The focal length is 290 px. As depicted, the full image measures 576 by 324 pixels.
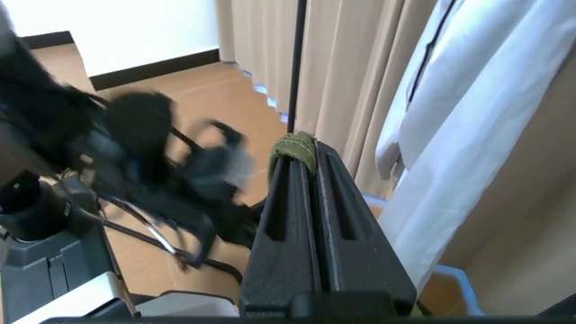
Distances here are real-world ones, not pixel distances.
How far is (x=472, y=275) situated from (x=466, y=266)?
30 mm

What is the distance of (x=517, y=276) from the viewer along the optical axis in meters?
0.789

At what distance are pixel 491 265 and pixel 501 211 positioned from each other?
202mm

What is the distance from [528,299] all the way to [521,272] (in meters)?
0.082

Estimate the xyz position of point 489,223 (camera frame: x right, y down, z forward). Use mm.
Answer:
(543, 160, 792)

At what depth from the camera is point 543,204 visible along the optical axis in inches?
26.12

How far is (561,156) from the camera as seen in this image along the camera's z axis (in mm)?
593

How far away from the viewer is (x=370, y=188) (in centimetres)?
110.4

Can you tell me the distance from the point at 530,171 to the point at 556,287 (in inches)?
12.62

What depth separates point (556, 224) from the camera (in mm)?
663

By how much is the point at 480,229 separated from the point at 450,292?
261mm

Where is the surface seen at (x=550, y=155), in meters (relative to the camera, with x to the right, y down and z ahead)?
(0.544, -0.020, 0.606)

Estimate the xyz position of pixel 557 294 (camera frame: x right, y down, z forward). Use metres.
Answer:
(0.667, 0.323, 0.729)

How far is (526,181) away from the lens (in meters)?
0.665

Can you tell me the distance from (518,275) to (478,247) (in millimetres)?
111

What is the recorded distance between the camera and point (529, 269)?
75.5cm

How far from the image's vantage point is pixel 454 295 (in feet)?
3.066

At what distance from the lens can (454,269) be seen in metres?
0.982
